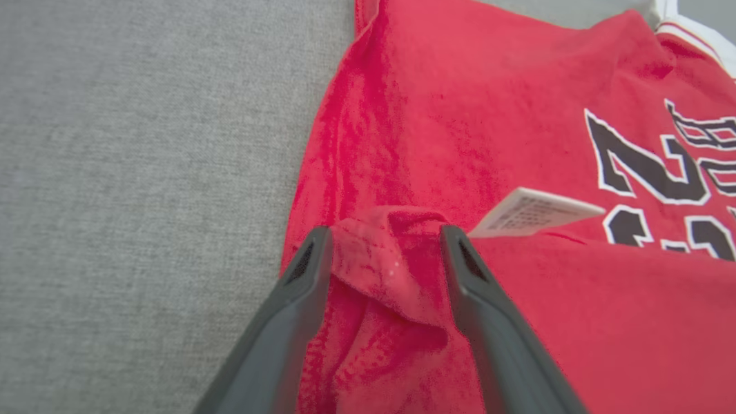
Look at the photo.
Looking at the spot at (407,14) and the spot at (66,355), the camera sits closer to the spot at (66,355).
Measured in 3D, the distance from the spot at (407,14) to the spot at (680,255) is 0.173 metres.
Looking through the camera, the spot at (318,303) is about 0.087 metres away.
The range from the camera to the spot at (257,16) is 0.178 metres.
